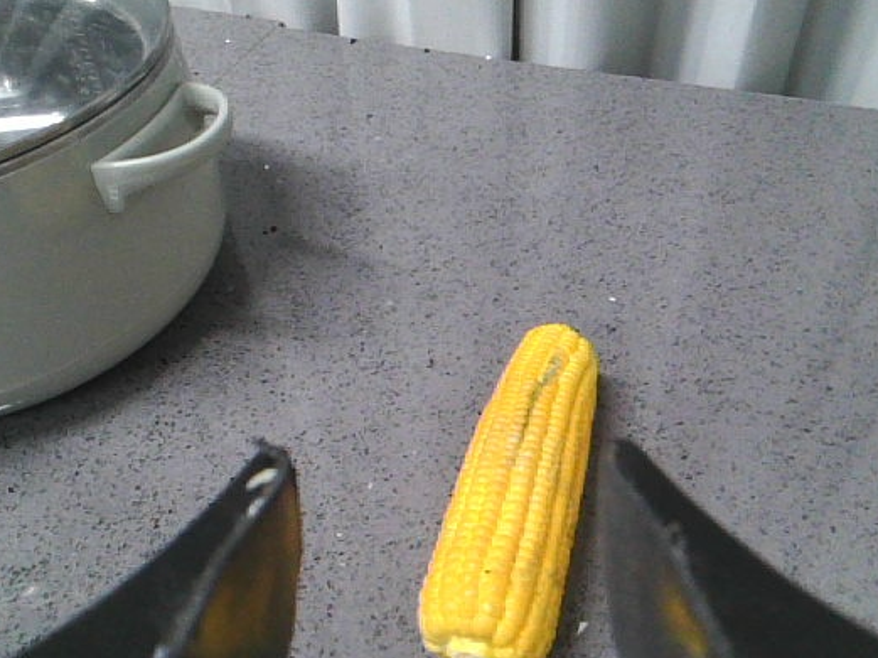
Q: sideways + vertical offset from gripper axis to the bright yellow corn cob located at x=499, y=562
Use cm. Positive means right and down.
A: 2.0, 11.8
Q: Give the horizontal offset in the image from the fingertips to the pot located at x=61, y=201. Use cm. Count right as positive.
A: -15.0
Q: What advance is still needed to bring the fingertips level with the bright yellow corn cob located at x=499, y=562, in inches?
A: 5.1
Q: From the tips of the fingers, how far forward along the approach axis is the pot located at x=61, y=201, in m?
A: 0.223
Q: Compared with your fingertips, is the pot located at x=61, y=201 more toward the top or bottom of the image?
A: top
